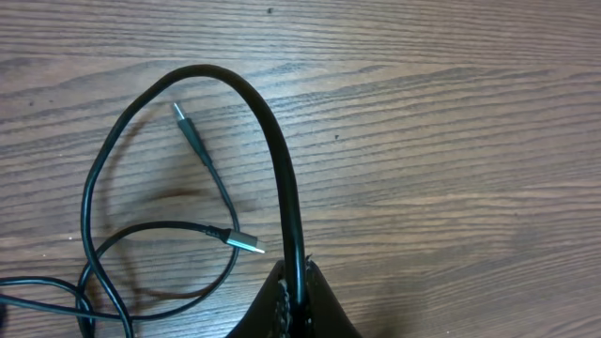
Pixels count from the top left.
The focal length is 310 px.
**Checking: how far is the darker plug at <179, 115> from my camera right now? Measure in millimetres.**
222 mm.

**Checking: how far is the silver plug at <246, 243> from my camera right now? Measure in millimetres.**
244 mm.

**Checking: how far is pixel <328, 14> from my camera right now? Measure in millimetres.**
249 mm.

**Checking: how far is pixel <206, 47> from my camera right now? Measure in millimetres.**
227 mm.

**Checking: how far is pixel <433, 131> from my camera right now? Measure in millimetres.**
283 mm.

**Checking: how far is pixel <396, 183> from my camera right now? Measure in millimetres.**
278 mm.

